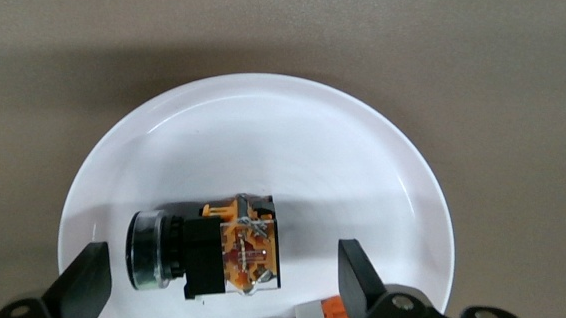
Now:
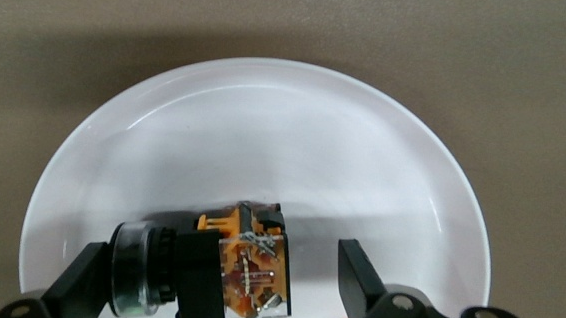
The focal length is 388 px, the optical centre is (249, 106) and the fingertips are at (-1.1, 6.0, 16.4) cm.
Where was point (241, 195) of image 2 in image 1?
[240, 187]
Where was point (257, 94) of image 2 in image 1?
[255, 103]
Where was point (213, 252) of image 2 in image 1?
[215, 234]
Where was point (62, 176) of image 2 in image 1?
[94, 173]
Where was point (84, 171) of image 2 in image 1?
[111, 170]
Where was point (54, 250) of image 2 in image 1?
[86, 233]
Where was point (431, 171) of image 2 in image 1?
[403, 164]
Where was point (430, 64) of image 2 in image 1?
[400, 74]
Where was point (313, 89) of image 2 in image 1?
[301, 98]
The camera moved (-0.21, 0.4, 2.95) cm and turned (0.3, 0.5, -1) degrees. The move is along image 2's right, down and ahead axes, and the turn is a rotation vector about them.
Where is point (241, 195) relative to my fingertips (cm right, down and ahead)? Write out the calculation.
Same point in image 1: (240, 187)
Lens distortion: small
Without the rotation = (240, 187) rotated by (-0.3, -0.5, 1) degrees = (235, 189)
Parallax in x = 235 - 241 = -6 px, too small to triangulate
Estimated depth ≈ 16.3 cm
Right of the camera = (x - centre x) × depth / focal length = (241 - 249) × 16.3 / 388 = -0.3 cm
Down from the camera = (y - centre y) × depth / focal length = (195 - 106) × 16.3 / 388 = 3.7 cm
Offset = (right, down, depth) - fingertips = (-0.3, 3.7, 16.3) - (-1.1, 6.0, 16.4) = (0.8, -2.3, -0.1) cm
Between the fingers? no
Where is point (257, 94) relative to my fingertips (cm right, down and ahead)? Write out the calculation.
Same point in image 1: (255, 103)
Lens distortion: small
Without the rotation = (255, 103) rotated by (-0.3, -0.5, 1) degrees = (252, 105)
Parallax in y = 105 - 94 = 11 px
Pixels from centre = 105 - 106 = -1 px
Depth = (focal length × move down - pixels from centre × move ahead) / parallax = (388 × 0.4 - (-1) × 2.95) / 11 = (155.2 - (-2.95)) / 11 = 158.15 / 11 = 14.4 cm
Right of the camera = (x - centre x) × depth / focal length = (257 - 249) × 14.4 / 388 = 0.3 cm
Down from the camera = (y - centre y) × depth / focal length = (94 - 106) × 14.4 / 388 = -0.4 cm
Offset = (right, down, depth) - fingertips = (0.3, -0.4, 14.4) - (-1.1, 6.0, 16.4) = (1.4, -6.4, -2.0) cm
Between the fingers? no
